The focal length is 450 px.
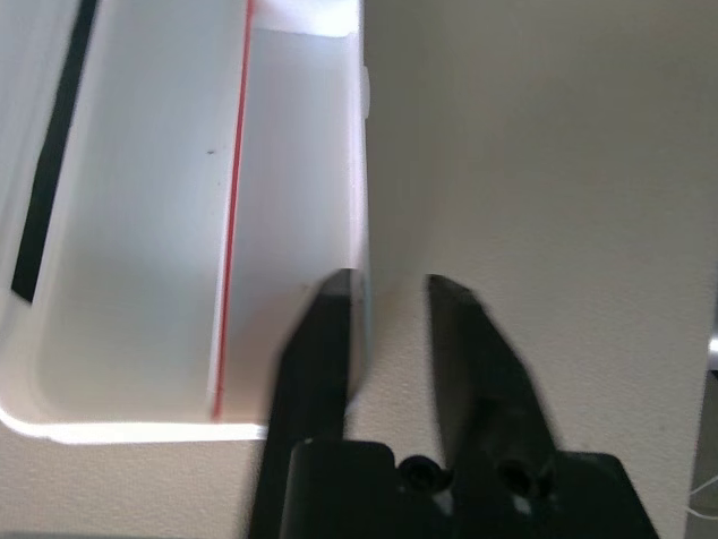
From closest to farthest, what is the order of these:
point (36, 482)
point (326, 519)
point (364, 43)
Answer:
point (326, 519) < point (36, 482) < point (364, 43)

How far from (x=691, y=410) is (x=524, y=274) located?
5.8cm

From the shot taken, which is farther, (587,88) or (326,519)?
(587,88)

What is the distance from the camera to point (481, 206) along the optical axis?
14.4 cm

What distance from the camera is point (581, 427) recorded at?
0.396 ft

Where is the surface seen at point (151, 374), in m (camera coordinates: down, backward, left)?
(0.027, -0.114, 0.053)

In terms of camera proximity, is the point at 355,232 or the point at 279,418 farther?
the point at 355,232

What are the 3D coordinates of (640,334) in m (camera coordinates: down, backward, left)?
(0.019, -0.132, -0.084)

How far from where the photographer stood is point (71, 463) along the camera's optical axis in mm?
105

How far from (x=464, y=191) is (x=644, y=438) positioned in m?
0.09

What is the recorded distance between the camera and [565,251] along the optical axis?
141mm

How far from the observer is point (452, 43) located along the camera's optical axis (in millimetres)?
167

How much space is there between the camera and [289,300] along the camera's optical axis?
0.13m

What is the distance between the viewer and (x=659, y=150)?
160 mm

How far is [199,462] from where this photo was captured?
0.11 metres

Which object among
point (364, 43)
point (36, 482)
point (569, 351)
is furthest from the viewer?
point (364, 43)

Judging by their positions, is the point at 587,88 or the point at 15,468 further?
the point at 587,88

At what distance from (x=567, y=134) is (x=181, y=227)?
0.441ft

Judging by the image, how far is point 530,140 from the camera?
0.514 feet

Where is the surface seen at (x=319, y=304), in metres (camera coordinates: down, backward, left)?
(0.008, -0.102, 0.009)

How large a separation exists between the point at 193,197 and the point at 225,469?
0.247ft

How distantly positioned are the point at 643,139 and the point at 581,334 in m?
0.08

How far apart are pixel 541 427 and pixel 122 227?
0.12 meters
